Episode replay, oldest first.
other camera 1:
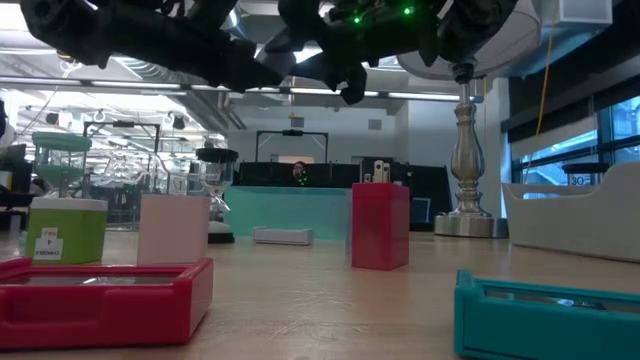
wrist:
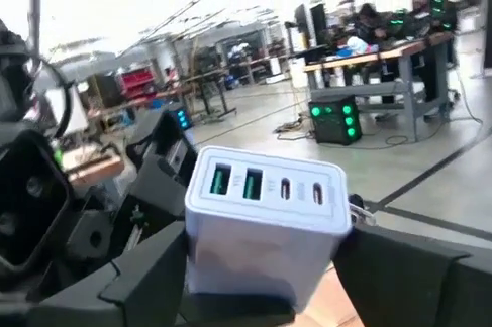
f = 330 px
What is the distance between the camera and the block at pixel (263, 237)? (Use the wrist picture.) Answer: 3.6 inches
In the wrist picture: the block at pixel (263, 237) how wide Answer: 1.7 inches
